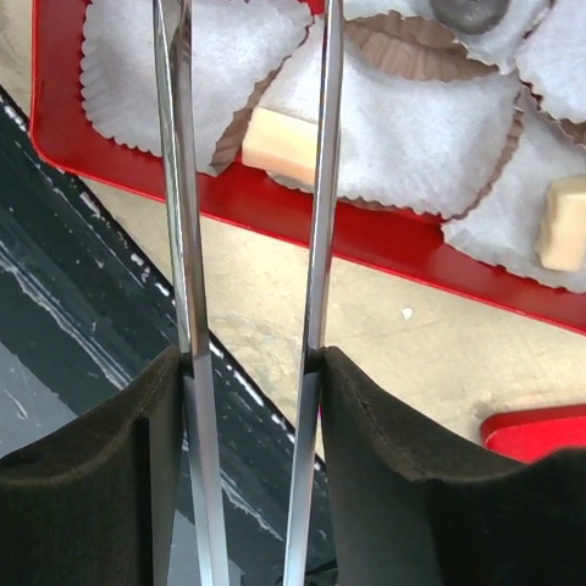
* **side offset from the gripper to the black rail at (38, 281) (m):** 0.118 left
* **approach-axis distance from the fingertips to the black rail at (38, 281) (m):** 0.106
